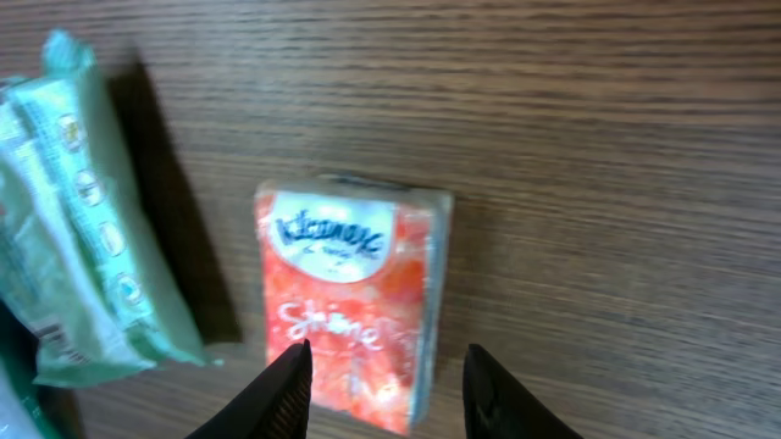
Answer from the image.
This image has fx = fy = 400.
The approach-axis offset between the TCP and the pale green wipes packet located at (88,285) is 5.2 cm.
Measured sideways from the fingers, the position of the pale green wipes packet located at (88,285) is 11.3 cm to the left.
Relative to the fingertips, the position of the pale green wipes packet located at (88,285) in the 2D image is higher.
